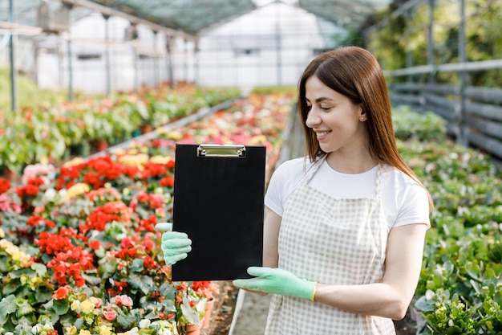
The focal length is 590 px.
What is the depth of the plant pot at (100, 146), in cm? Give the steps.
Edges: (94, 145), (108, 145)
True size: about 16.9 cm
Size in pixels = 108 - 94 = 14 px
Depth = focal length * true size / size in pixels = 590 * 16.9 / 14 = 712.2 cm
